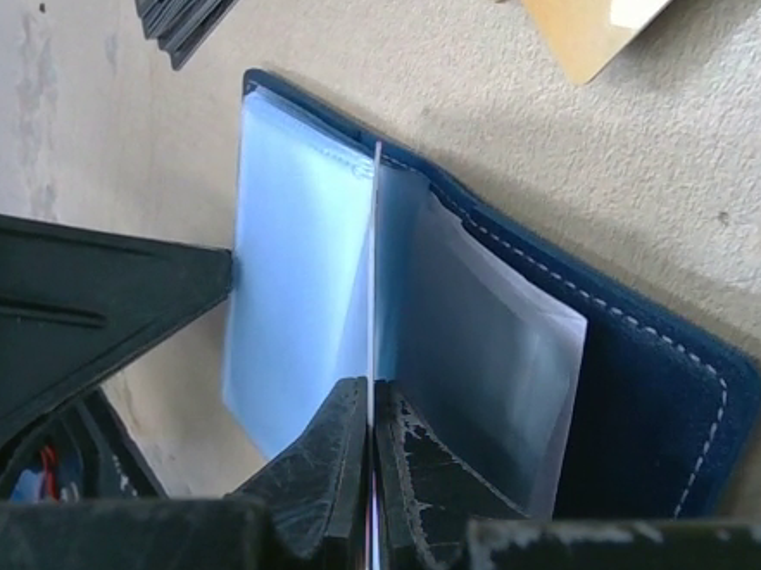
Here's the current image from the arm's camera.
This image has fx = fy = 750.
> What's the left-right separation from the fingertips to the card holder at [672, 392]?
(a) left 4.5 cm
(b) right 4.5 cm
(b) right 4.5 cm
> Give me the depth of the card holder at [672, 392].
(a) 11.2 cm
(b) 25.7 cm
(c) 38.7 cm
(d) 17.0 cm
(a) 11.2 cm
